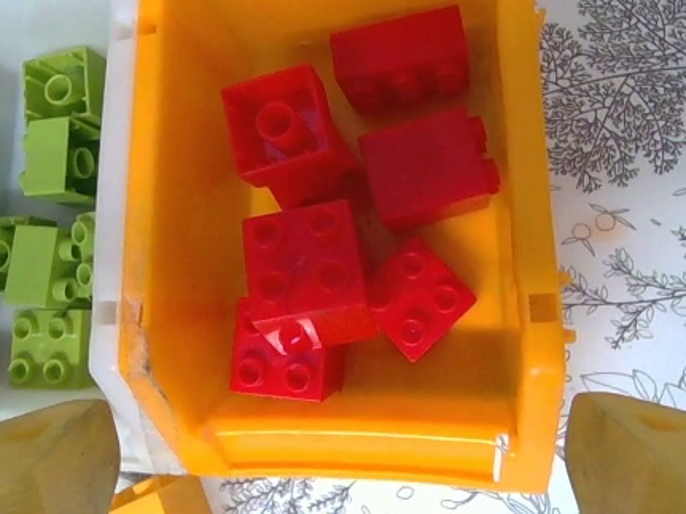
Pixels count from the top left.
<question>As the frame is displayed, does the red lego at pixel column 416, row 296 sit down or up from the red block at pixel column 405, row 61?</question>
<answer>Down</answer>
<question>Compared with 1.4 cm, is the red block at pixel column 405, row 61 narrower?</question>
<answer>Nope</answer>
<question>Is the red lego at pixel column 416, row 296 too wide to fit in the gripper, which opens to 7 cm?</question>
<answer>Nope</answer>
